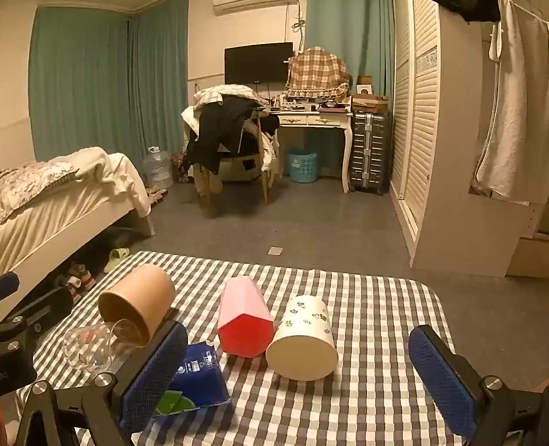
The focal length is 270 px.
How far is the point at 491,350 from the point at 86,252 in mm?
2373

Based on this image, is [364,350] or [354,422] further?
[364,350]

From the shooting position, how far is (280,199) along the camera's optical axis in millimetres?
2216

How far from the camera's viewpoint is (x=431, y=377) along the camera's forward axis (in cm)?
7.3

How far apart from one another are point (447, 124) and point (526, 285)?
3.395 feet

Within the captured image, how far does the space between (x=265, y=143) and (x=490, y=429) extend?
1.973m

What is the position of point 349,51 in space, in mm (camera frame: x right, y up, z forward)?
(674, 1700, 2130)

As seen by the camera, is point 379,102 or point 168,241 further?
point 379,102

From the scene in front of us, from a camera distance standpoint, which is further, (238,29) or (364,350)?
(238,29)

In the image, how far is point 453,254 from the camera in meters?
1.127

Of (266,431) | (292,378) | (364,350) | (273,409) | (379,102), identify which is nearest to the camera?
(266,431)

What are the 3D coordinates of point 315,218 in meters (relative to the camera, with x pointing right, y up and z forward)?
(0.285, 0.033, 1.843)

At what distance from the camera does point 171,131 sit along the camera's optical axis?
3126 mm

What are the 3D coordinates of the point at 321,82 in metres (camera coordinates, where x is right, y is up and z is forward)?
(0.409, 1.329, 2.225)

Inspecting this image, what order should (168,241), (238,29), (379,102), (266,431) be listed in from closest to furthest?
(266,431)
(168,241)
(379,102)
(238,29)

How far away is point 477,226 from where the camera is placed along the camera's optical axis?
3.358 ft

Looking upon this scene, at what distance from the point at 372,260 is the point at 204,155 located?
124.9 centimetres

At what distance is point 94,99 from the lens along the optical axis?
2413 mm

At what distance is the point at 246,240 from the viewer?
1.610 meters

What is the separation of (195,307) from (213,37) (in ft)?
10.249

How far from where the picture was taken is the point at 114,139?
289.5 centimetres

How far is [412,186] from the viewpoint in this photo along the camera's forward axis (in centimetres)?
158.2

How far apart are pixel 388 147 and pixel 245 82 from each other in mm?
1592
